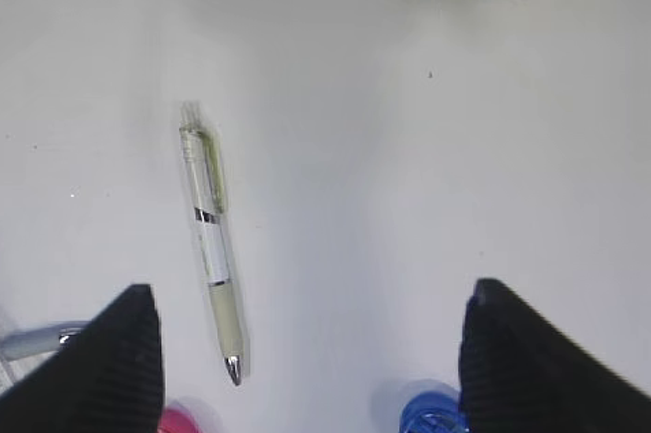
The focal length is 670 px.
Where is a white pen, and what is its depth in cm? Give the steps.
Location: (198, 152)
Endpoints: (191, 106), (241, 380)
Span in pixels = sqrt((241 - 191)^2 + (380 - 106)^2) = 279 px
Real span: about 14.8 cm
Depth = focal length * real span / span in pixels = 670 * 14.8 / 279 = 35.5 cm
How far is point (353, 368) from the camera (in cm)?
34.9
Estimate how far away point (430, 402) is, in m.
0.331
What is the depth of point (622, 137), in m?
0.323
